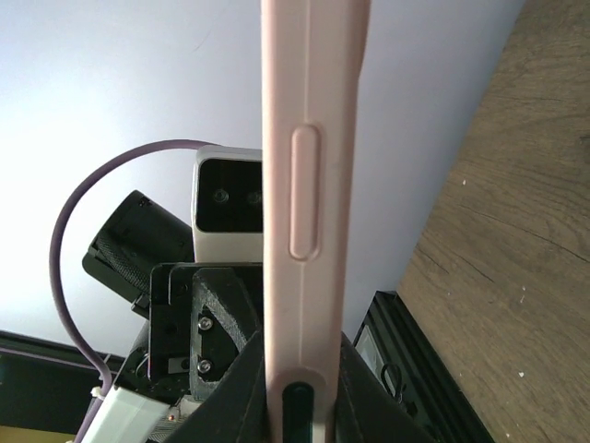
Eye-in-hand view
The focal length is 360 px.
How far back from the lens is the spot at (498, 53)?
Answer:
55.4 cm
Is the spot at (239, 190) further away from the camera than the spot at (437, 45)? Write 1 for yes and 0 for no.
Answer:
0
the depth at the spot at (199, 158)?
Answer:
17.9 cm
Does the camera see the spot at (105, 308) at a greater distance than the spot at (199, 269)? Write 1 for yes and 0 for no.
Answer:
1
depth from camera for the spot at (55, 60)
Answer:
51.3 cm
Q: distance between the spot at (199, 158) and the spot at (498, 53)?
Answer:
57.2 cm
